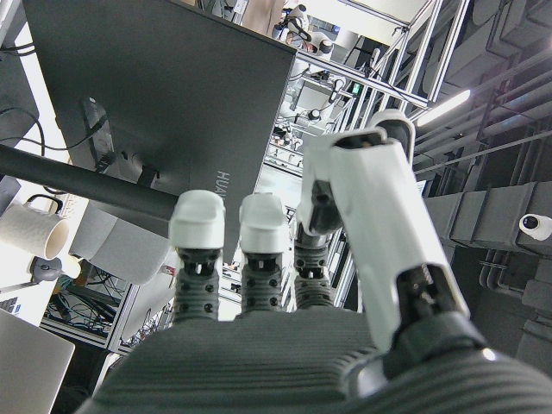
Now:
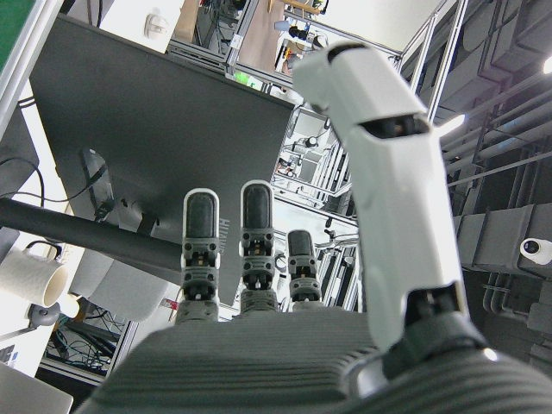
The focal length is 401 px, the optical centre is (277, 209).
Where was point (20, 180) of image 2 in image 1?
[20, 132]
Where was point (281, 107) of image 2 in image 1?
[283, 51]
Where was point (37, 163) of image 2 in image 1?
[37, 115]
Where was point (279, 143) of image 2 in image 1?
[280, 89]
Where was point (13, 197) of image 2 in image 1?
[14, 146]
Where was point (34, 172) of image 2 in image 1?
[35, 124]
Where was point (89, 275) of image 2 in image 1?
[90, 238]
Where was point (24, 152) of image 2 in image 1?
[24, 103]
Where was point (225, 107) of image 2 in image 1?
[226, 52]
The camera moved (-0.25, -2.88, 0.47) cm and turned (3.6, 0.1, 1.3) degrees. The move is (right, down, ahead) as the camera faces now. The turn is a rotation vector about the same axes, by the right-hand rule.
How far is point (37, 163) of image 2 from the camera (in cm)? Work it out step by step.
In image 1: (37, 115)
Lens distortion: small
Corrected for the turn = (37, 115) rotated by (-3.6, -0.1, -1.3) degrees = (37, 147)
Parallax in y = 147 − 163 = -16 px
Pixels from centre = 147 − 209 = -62 px
Depth = (focal length × move down − pixels from centre × move ahead) / parallax = (401 × (-2.88) − (-62) × 0.47) / (-16) = (-1154.88 − (-29.14)) / (-16) = -1125.74 / (-16) = 70.4 cm
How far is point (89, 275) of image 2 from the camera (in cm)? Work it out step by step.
In image 1: (90, 238)
Lens distortion: small
Corrected for the turn = (90, 238) rotated by (-3.6, -0.1, -1.3) degrees = (89, 268)
Parallax in y = 268 − 275 = -7 px, too small to triangulate
Estimated depth ≈ 153.2 cm
